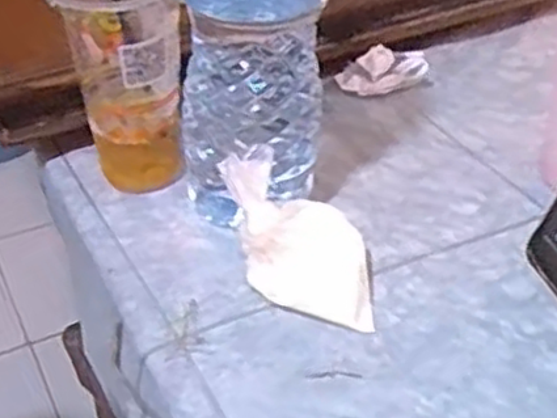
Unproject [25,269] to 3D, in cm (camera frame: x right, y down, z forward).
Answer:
(-51.7, 12.4, 174.8)

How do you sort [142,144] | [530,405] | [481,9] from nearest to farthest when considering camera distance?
[530,405] → [142,144] → [481,9]

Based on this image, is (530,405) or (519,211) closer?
(530,405)

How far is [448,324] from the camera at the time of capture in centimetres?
52.4

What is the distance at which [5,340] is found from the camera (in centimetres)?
170.3

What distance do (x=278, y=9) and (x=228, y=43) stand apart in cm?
3.6

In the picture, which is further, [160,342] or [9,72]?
[9,72]

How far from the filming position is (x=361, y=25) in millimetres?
716

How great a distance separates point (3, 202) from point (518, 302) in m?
1.503

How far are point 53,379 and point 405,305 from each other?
1055 mm

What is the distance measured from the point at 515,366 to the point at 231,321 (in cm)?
15.9

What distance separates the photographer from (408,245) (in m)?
0.579

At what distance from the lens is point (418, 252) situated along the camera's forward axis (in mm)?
574

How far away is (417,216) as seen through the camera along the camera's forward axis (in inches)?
23.65

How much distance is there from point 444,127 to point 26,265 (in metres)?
1.264

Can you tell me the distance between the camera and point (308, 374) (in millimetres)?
492

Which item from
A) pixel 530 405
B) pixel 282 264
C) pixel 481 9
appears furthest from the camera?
pixel 481 9

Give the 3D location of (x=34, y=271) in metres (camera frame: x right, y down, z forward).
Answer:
(-0.497, 0.129, 1.745)

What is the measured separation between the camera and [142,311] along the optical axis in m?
0.528

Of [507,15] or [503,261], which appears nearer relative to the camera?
[503,261]

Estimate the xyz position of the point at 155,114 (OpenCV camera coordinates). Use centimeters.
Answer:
(-8.1, -6.2, 56.7)

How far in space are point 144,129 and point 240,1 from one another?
0.113m

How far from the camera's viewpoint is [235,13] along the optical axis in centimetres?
51.6
